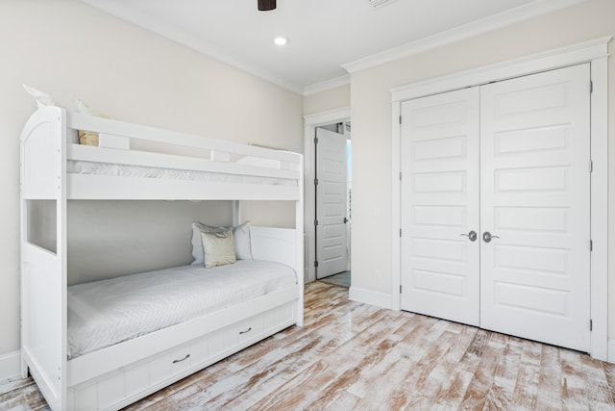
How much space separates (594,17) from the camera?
7.68 feet

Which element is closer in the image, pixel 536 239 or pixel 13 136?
pixel 13 136

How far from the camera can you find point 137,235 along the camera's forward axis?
2705mm

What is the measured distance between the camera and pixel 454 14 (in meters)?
2.66

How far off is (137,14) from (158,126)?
91 cm

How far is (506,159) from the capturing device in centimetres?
268

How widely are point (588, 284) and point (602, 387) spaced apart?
732 mm

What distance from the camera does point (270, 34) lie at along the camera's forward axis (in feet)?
9.78

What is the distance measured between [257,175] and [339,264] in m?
2.98

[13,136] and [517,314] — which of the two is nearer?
[13,136]

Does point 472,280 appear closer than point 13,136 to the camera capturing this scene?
No

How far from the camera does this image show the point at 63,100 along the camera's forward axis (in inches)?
90.4

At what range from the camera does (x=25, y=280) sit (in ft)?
6.63

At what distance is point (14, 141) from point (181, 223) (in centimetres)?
133

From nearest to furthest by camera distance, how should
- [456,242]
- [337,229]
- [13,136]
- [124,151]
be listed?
[124,151] < [13,136] < [456,242] < [337,229]

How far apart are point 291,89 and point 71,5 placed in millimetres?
2482

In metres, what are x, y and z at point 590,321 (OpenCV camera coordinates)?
(2.11, 0.86, 2.35)

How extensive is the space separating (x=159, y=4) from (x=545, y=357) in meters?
4.03

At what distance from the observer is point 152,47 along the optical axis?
279cm

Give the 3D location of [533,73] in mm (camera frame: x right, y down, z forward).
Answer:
(1842, -1072, 2561)

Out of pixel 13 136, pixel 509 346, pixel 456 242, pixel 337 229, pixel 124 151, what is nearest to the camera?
pixel 124 151

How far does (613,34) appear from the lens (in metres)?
2.27

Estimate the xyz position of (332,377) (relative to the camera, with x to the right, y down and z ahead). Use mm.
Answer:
(159, 1119, 2047)
